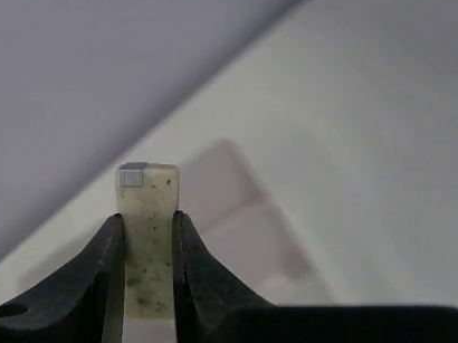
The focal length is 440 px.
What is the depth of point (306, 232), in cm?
36.9
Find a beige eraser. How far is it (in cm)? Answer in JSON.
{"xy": [148, 187], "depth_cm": 13.7}
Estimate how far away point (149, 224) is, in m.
0.137
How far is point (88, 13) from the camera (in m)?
0.433
